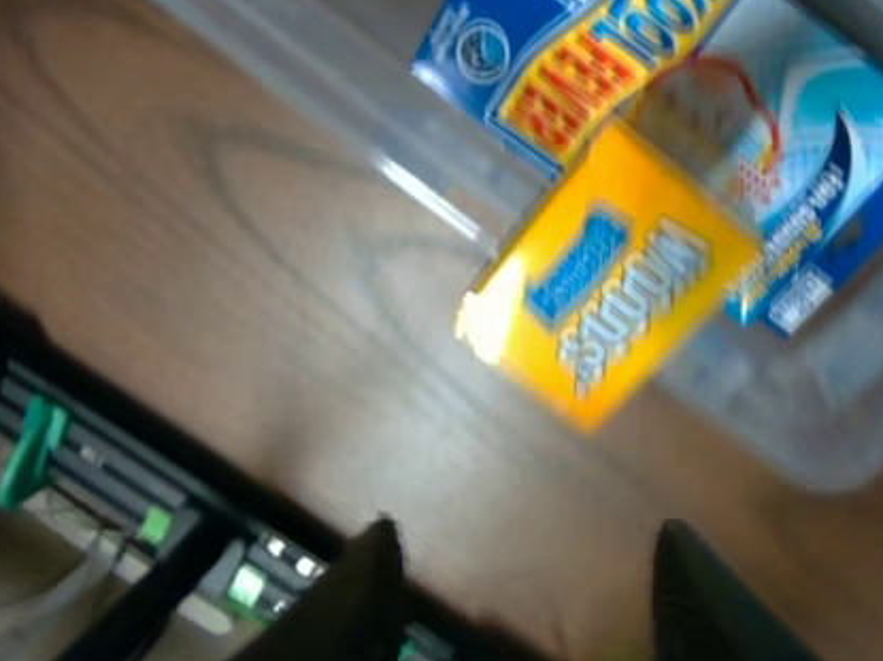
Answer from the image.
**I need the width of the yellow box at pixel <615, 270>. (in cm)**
5.4 cm

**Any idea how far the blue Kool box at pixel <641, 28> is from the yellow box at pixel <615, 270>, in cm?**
14.8 cm

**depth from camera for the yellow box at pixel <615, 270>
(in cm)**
13.7 cm

